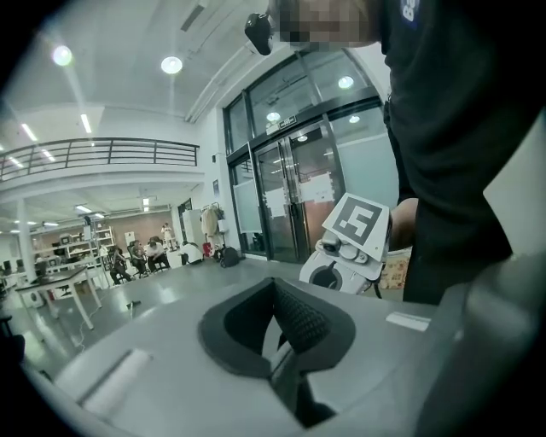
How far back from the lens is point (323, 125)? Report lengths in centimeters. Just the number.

178.7

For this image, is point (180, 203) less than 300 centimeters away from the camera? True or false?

False

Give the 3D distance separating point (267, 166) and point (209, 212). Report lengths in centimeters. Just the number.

180.4

